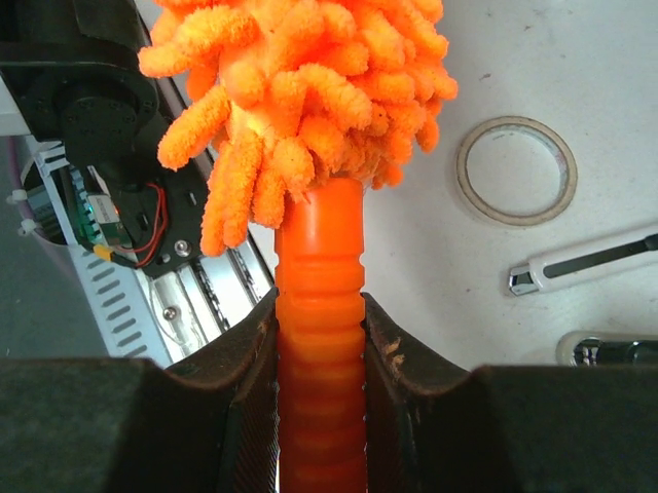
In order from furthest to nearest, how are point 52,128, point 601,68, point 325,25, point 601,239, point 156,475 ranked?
point 601,68
point 601,239
point 52,128
point 325,25
point 156,475

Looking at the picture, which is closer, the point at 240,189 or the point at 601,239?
the point at 240,189

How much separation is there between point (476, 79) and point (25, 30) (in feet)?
1.018

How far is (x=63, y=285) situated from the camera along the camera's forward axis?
0.309 m

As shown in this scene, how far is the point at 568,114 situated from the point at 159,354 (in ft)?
1.227

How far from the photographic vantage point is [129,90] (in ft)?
0.707

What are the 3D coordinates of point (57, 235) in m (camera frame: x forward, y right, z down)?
(0.320, -0.214, -0.012)

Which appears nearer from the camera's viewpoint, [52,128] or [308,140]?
[308,140]

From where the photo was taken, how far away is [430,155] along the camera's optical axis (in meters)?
0.327

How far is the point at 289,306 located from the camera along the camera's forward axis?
4.30 inches

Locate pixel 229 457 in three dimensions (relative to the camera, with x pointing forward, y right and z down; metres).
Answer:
(0.063, -0.015, 0.032)

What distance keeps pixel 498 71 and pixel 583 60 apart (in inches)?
2.91

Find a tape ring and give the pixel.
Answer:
(515, 169)

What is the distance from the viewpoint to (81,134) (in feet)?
0.732

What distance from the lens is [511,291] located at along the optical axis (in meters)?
0.299

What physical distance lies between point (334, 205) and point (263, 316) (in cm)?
3.6

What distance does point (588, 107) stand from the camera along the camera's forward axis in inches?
13.14

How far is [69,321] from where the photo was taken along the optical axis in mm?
303
